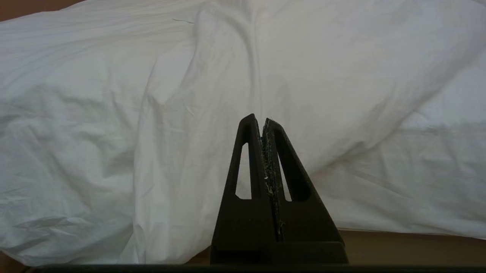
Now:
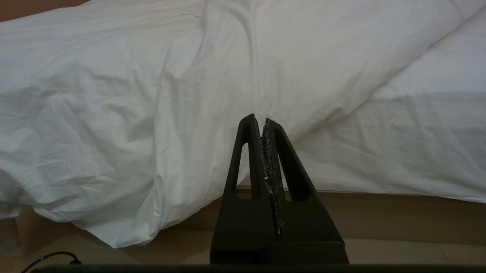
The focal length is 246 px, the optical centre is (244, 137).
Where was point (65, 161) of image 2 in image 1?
[30, 198]
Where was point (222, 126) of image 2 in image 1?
[216, 165]
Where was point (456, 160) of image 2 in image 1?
out of view
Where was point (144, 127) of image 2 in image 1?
[124, 160]
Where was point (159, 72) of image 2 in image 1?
[141, 94]
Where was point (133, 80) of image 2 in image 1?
[110, 103]
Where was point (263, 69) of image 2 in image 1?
[267, 94]
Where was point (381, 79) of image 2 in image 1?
[411, 105]
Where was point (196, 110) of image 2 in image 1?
[185, 144]
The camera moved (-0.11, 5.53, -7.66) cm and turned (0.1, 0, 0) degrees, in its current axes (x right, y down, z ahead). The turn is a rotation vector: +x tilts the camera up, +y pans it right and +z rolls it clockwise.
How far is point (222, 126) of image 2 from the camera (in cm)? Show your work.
Match in image 1: (216, 165)
Lens distortion: small
Corrected for the turn = (216, 165) rotated by (-0.1, 0, 0) degrees = (216, 165)
Disparity in y = 165 − 126 = 39 px
Pixels from centre = 165 − 137 = 28 px
Depth = (focal length × move down − pixels from centre × move ahead) ÷ disparity = (246 × 5.53 − 28 × (-7.66)) ÷ 39 = (1360.38 − (-214.48)) ÷ 39 = 1574.86 ÷ 39 = 40.4 cm
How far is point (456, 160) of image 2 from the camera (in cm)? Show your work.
Match in image 1: out of view, so can't triangulate
Estimated depth ≈ 45.2 cm
